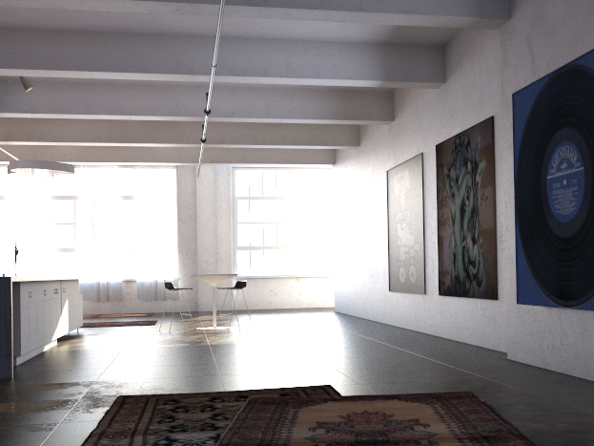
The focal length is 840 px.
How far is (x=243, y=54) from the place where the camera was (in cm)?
1106

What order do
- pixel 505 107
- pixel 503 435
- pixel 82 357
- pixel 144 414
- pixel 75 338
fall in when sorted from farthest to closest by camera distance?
1. pixel 75 338
2. pixel 82 357
3. pixel 505 107
4. pixel 144 414
5. pixel 503 435

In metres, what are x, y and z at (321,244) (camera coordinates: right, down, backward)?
(0.68, 0.60, -22.87)

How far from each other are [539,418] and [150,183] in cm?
1797

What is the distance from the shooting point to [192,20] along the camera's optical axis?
1035 cm

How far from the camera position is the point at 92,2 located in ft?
26.6

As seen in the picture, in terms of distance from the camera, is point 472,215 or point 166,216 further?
point 166,216

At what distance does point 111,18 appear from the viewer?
33.8ft

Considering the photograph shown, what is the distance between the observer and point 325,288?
74.5 ft

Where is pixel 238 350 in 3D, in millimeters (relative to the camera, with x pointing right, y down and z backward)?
(-704, 1565, -10398)

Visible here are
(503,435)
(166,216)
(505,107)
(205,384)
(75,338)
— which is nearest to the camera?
(503,435)

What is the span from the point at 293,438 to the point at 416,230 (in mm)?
8555

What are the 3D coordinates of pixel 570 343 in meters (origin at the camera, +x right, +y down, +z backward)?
(2.37, 1.04, -7.10)

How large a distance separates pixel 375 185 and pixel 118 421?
10799mm

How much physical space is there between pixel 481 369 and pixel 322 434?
3.43 m

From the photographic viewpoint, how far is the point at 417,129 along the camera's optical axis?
42.1ft

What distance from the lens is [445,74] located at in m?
11.4

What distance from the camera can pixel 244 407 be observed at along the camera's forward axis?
579 cm

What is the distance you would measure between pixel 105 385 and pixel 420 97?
7.04m

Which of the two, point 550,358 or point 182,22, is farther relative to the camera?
point 182,22

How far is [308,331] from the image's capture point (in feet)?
44.0

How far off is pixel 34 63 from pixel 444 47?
523 cm

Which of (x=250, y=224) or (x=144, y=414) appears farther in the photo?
(x=250, y=224)
